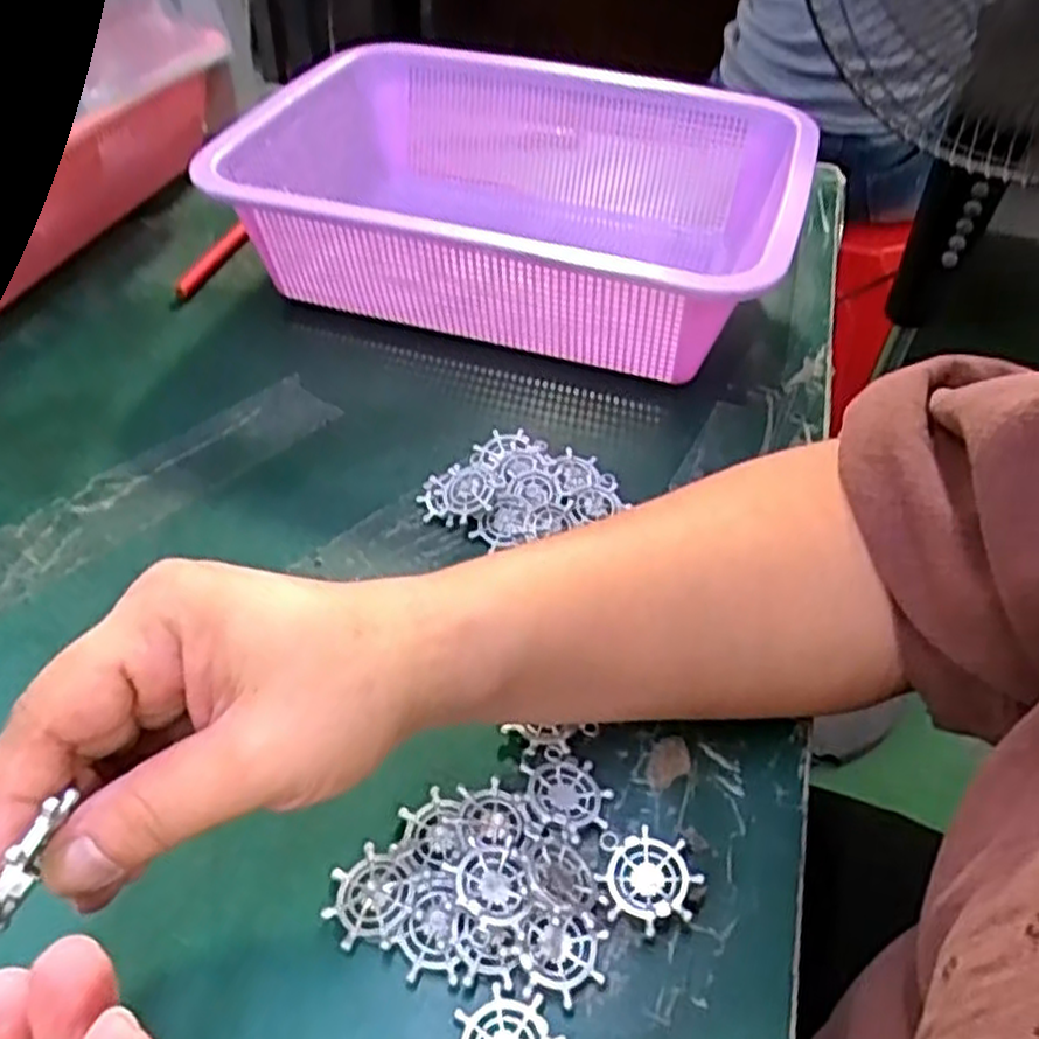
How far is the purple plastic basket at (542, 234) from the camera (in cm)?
49.1
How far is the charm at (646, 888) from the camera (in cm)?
27.3
